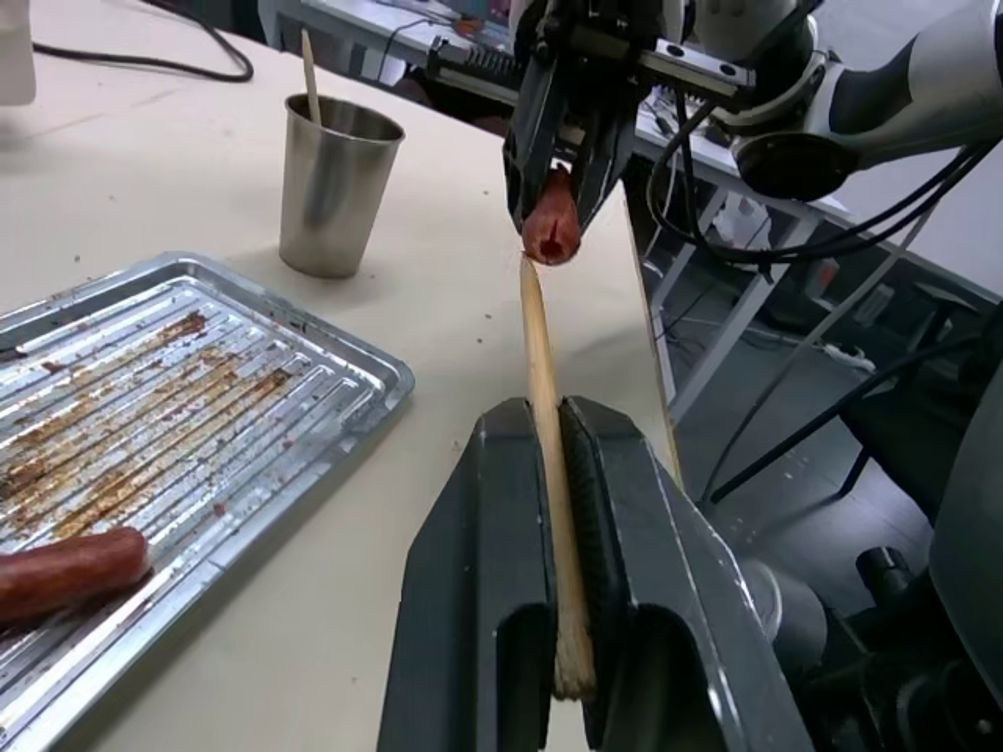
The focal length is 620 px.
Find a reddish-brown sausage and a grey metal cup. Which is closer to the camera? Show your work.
Reddish-brown sausage: pixel (57, 575), depth ~ 16.2 cm
Grey metal cup: pixel (339, 163), depth ~ 32.4 cm
Comparison: 16.2 < 32.4
Closer to the camera: reddish-brown sausage
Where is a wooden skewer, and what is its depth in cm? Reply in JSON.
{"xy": [572, 666], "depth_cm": 6.4}
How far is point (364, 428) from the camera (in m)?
0.254
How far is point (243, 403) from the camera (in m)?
0.253
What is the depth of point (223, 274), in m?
0.306
